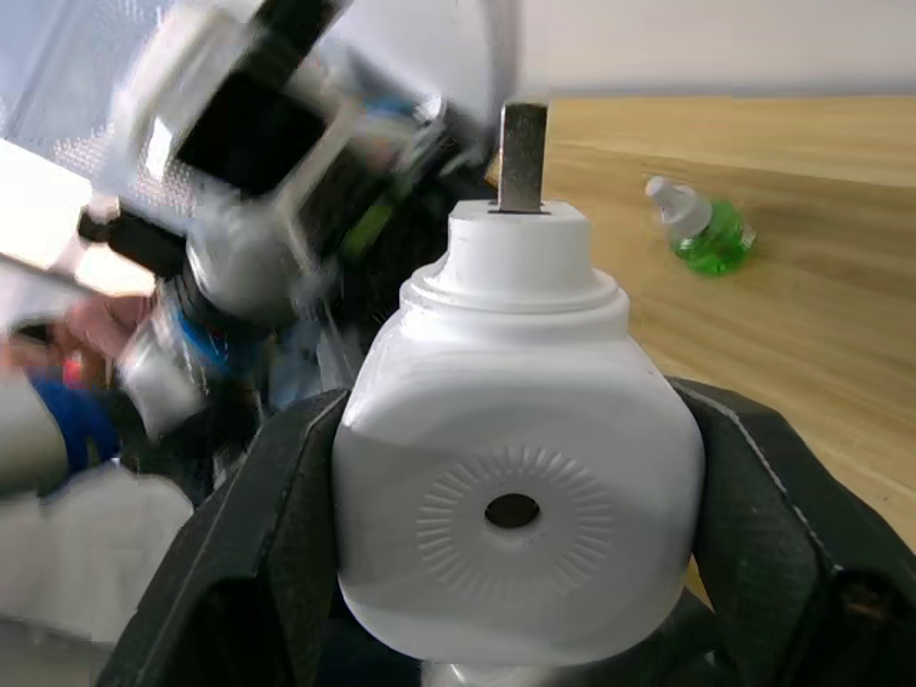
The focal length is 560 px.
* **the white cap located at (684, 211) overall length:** 4.5 centimeters.
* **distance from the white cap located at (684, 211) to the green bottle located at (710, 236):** 2.7 centimeters.
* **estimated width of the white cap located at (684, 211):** 2.5 centimeters.
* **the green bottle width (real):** 3.8 centimeters.
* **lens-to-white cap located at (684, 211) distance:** 33.3 centimeters.
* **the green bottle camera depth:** 34.4 centimeters.
